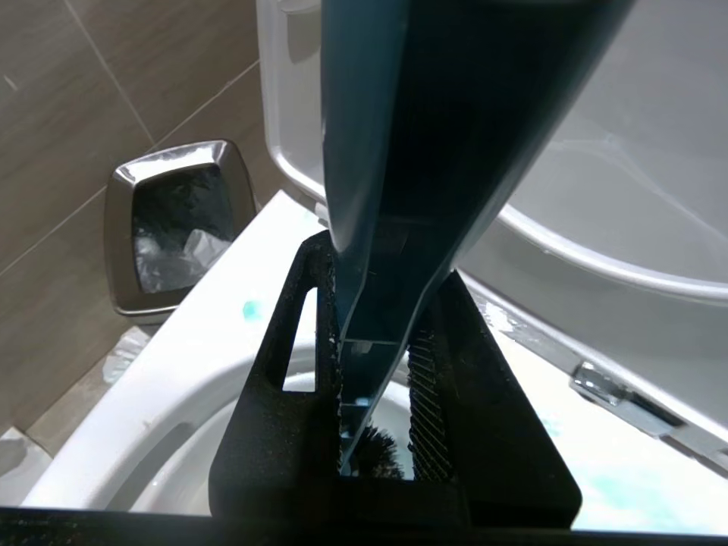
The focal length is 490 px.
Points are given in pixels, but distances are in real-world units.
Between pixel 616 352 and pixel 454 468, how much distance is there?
249mm

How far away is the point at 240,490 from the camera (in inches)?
2.63

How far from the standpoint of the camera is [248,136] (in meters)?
0.788

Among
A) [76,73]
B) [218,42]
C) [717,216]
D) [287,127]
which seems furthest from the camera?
[218,42]

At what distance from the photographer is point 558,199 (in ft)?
0.814

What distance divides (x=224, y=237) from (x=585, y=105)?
55.9 cm

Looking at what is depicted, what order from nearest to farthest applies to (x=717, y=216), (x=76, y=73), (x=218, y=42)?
(x=717, y=216) < (x=76, y=73) < (x=218, y=42)

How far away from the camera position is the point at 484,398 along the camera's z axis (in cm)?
8.1

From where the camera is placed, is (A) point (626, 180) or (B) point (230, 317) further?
(B) point (230, 317)

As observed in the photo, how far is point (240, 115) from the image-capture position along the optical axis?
2.461ft

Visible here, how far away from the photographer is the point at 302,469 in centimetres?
6.9

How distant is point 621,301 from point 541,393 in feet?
0.331

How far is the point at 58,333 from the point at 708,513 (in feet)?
2.521

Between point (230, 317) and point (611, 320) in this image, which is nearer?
point (611, 320)

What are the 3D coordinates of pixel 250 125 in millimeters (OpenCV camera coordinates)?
(-184, -239, 778)

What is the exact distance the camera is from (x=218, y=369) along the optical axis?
345mm

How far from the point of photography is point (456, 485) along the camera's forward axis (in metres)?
0.068

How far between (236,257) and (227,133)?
0.432 metres

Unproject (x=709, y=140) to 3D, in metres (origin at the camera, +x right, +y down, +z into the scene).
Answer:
(0.136, -0.053, 0.204)

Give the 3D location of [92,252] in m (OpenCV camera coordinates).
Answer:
(-0.385, -0.029, 0.663)

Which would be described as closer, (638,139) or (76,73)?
(638,139)

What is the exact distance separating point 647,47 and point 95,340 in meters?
0.813

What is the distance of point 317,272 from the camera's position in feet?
0.348
